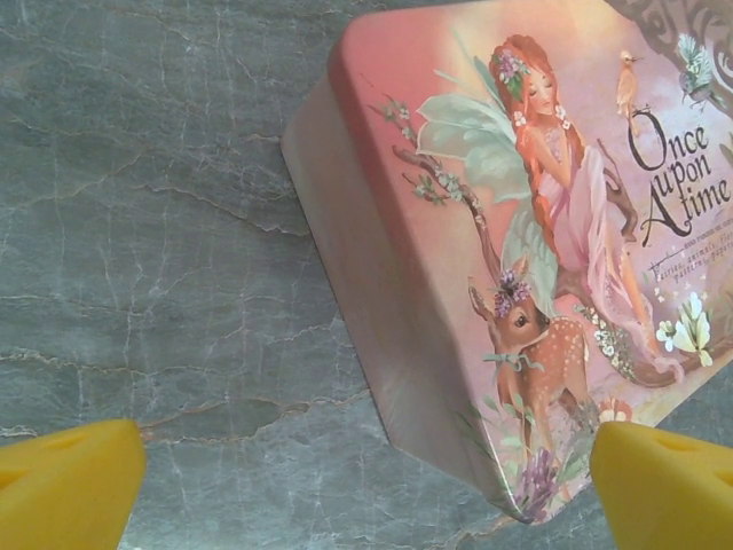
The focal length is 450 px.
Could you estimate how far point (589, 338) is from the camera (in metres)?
0.169

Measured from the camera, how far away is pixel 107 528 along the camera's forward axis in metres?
0.083

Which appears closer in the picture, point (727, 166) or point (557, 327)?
point (557, 327)

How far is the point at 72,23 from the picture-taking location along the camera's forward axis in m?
0.182

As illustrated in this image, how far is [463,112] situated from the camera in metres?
0.153

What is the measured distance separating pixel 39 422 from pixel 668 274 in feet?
0.853

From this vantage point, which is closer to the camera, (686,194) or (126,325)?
(126,325)

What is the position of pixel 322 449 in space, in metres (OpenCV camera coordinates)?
(-0.018, 0.081, 0.209)

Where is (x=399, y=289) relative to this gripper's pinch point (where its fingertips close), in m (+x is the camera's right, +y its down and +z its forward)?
(0.012, -0.030, 0.063)

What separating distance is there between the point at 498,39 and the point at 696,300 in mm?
145

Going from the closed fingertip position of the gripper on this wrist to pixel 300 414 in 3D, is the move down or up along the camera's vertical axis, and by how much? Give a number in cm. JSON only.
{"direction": "down", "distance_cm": 2.8}

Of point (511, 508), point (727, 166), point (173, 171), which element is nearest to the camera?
point (511, 508)

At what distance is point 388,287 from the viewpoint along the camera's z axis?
0.538ft

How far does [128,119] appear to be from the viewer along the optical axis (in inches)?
7.39

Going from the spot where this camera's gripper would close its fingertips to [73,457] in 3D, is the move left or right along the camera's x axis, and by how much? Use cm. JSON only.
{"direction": "left", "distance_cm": 4.9}

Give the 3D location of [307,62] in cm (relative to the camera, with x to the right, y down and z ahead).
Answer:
(-2.7, -10.7, 22.4)

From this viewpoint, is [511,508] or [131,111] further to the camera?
[131,111]

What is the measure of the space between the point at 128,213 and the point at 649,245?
0.219 meters

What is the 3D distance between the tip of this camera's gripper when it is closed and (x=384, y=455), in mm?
139

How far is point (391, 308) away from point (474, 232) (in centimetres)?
4.2

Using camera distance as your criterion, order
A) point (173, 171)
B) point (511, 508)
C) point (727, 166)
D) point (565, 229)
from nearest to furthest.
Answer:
point (511, 508)
point (565, 229)
point (173, 171)
point (727, 166)

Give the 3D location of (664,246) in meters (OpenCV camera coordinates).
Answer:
(0.133, -0.013, 0.195)

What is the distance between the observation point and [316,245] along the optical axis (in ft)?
0.706

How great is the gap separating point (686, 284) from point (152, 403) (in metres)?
0.235

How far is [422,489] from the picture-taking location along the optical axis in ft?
0.749

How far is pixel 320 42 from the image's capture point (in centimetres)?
22.9

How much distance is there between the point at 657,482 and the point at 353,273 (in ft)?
0.427
